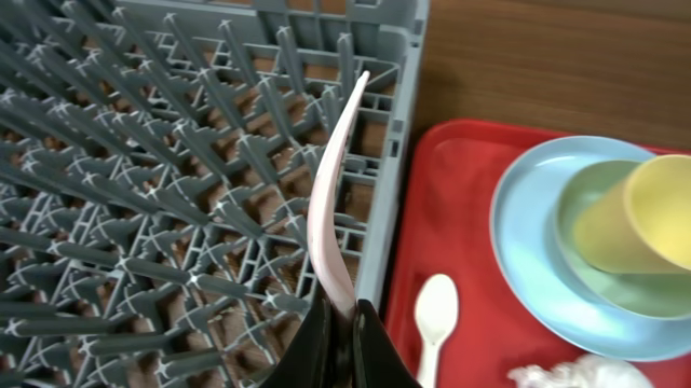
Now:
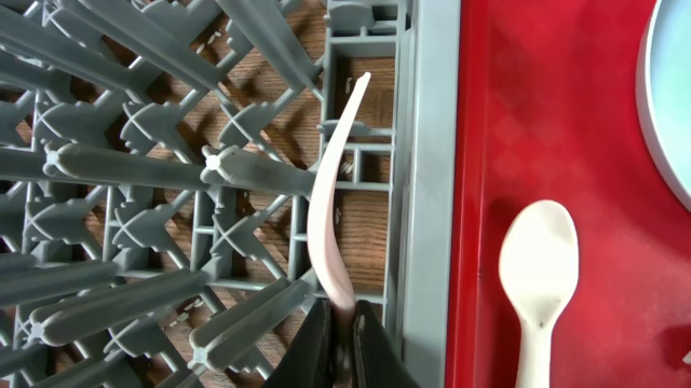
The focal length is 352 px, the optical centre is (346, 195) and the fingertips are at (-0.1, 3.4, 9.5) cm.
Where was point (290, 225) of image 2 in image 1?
[301, 268]
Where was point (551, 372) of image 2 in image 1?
[437, 372]
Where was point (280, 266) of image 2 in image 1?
[290, 291]
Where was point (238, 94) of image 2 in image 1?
[284, 190]
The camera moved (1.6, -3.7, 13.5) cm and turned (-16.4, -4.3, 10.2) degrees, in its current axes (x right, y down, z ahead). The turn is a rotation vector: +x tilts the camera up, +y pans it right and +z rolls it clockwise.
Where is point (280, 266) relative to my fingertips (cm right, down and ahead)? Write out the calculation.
Same point in image 1: (290, 291)
Lens distortion: small
Without the rotation = (290, 291) rotated by (16.4, 4.3, -10.2) degrees = (327, 194)
Shift in y = 194 − 266 = -72 px
Pixels from centre = 194 − 195 = -1 px
Depth = (focal length × move down − pixels from centre × move ahead) / shift = (352 × (-3.7) − (-1) × 13.5) / (-72) = (-1302.4 − (-13.5)) / (-72) = -1288.9 / (-72) = 17.9 cm
Right of the camera = (x − centre x) × depth / focal length = (280 − 346) × 17.9 / 352 = -3.4 cm
Down from the camera = (y − centre y) × depth / focal length = (266 − 195) × 17.9 / 352 = 3.6 cm
From the fingertips = (right, down, depth) − fingertips = (-3.4, 3.6, 17.9) − (-0.1, 3.4, 9.5) = (-3.3, 0.2, 8.4) cm
Between the fingers? no
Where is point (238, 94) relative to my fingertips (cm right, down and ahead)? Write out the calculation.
Same point in image 1: (284, 190)
Lens distortion: small
Without the rotation = (284, 190) rotated by (16.4, 4.3, -10.2) degrees = (300, 96)
Shift in x = 300 − 238 = 62 px
Pixels from centre = 300 − 346 = -46 px
Depth = (focal length × move right − pixels from centre × move ahead) / shift = (352 × 1.6 − (-46) × 13.5) / 62 = (563.2 − (-621)) / 62 = 1184.2 / 62 = 19.1 cm
Right of the camera = (x − centre x) × depth / focal length = (238 − 346) × 19.1 / 352 = -5.9 cm
Down from the camera = (y − centre y) × depth / focal length = (94 − 195) × 19.1 / 352 = -5.5 cm
From the fingertips = (right, down, depth) − fingertips = (-5.9, -5.5, 19.1) − (-0.1, 3.4, 9.5) = (-5.8, -8.9, 9.6) cm
Between the fingers? no
